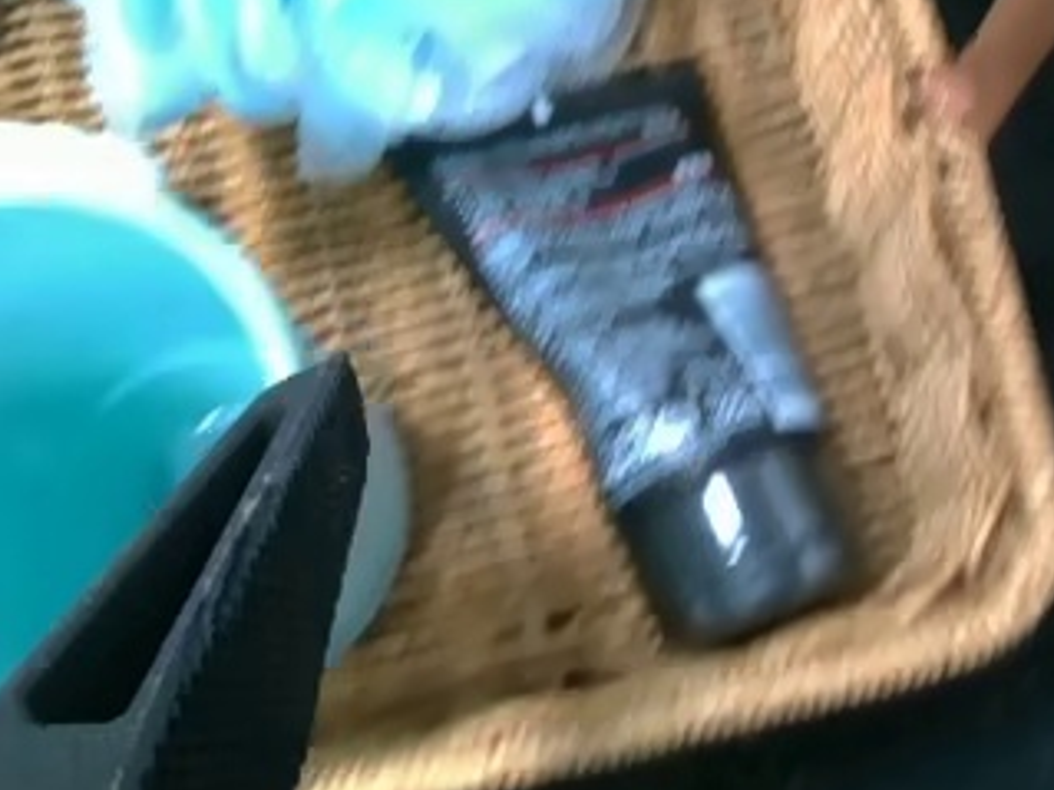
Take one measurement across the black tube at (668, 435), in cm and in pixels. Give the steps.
Real size ~ 11.8 cm
Opposite edges: (547, 119), (743, 631)
Apparent size = sqrt((743 - 547)**2 + (631 - 119)**2) = 548 px
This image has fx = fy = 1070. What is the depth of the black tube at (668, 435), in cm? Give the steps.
Distance from the camera = focal length * real size / apparent size = 1070 * 11.8 / 548 = 23.0 cm
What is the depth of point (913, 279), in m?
0.220
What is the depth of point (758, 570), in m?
0.206
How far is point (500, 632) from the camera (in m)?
0.239
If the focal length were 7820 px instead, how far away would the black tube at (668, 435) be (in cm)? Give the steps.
Distance from the camera = focal length * real size / apparent size = 7820 * 11.8 / 548 = 168.4 cm
